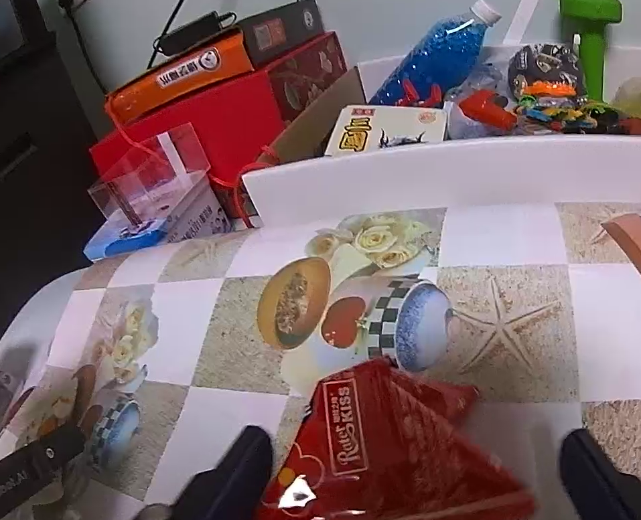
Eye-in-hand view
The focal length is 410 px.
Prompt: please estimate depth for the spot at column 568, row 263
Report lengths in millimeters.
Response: It's roughly 164 millimeters from the lens.

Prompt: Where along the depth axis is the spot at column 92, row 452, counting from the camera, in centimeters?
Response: Depth: 19.3 centimeters.

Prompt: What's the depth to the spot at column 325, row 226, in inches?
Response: Its depth is about 9.7 inches.

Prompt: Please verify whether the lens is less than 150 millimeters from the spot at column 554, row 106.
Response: No

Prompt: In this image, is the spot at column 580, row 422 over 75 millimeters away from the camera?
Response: Yes

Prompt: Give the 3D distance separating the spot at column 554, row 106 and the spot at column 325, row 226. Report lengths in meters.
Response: Looks like 0.284 meters.

